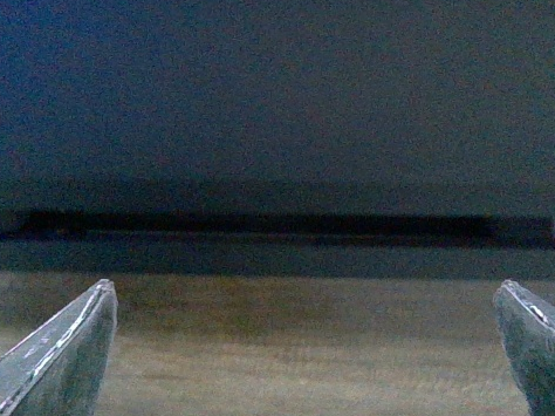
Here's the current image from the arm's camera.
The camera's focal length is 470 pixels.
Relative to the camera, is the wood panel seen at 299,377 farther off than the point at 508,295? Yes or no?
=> yes
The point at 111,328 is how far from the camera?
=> approx. 3.9 inches
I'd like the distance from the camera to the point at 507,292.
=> approx. 3.9 inches
